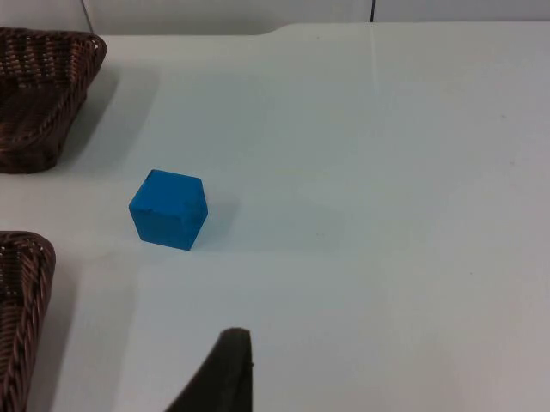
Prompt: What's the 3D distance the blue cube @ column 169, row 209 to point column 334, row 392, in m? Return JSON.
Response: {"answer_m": 0.201}

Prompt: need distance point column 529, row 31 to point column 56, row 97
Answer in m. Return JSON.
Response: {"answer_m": 0.602}

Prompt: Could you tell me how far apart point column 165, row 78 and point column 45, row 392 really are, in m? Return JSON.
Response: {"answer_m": 0.402}

